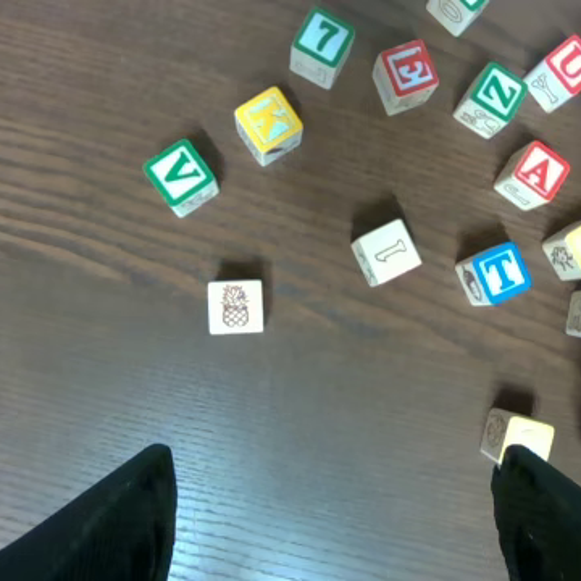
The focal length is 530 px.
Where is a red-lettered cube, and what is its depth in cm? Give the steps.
Position in the image: (538, 170)
Edges: (514, 202), (552, 150)
Span in pixels = sqrt((552 - 514)^2 + (202 - 150)^2) = 64 px
Real span: about 3.9 cm
Depth = focal length * real span / span in pixels = 530 * 3.9 / 64 = 32.3 cm
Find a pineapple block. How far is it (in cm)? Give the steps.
Position in the image: (236, 296)
Edges: (208, 308), (261, 306)
Span in pixels = sqrt((261 - 208)^2 + (308 - 306)^2) = 53 px
Real span: about 3.0 cm
Depth = focal length * real span / span in pixels = 530 * 3.0 / 53 = 30.0 cm
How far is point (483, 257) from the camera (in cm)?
31.8
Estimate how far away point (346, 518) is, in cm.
33.0
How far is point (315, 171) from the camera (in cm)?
33.9
